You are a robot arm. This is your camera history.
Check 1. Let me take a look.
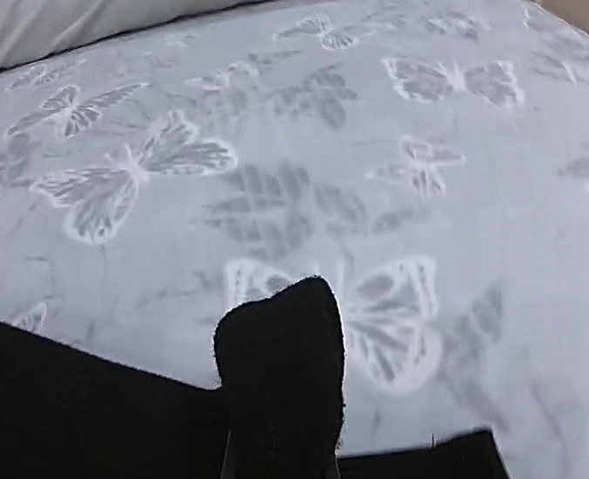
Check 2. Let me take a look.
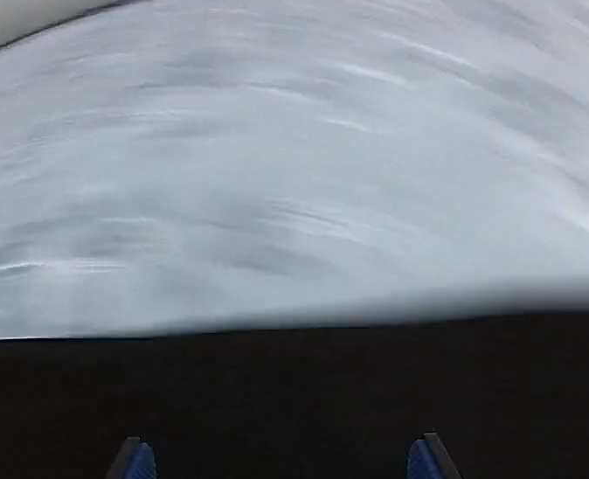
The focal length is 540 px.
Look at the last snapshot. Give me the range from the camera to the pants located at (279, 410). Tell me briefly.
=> 8.3 in.
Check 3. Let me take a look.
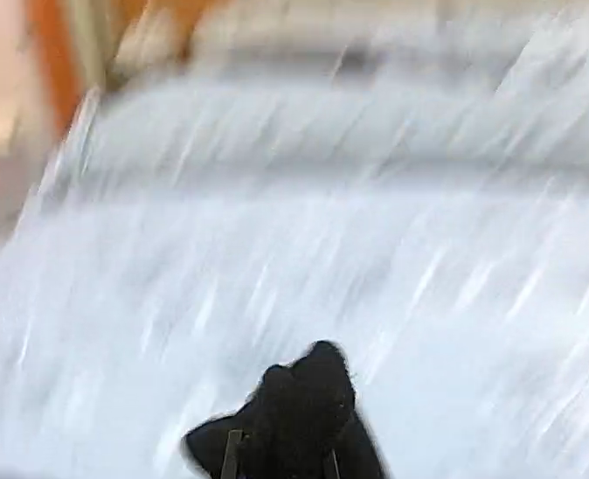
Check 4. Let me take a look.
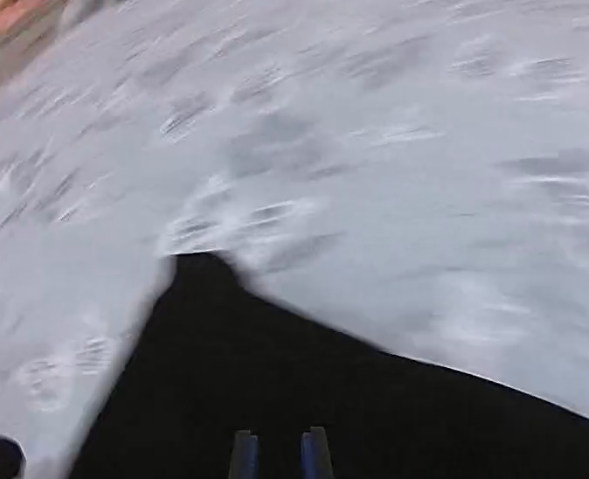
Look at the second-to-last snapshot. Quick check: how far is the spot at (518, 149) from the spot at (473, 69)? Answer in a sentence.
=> I'd say 19.6 in.
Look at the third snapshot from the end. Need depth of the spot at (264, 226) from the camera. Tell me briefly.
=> Roughly 11.7 in.
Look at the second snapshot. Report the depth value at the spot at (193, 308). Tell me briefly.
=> Somewhere near 10.4 in.
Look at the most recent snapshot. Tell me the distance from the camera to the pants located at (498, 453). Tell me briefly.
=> Somewhere near 8.5 in.
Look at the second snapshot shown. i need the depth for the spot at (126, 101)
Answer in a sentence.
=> The spot at (126, 101) sits about 18.0 in away.
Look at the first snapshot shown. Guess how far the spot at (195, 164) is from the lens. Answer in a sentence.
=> It's about 15.5 in away.
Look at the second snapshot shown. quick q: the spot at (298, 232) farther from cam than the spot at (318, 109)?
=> no
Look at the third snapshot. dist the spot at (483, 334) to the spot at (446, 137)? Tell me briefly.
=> Around 21.5 in, point to point.
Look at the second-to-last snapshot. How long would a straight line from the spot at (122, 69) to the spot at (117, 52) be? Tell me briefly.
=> Just about 3.4 in.
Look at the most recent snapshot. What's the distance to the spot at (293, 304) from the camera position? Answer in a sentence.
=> I'd estimate 12.6 in.
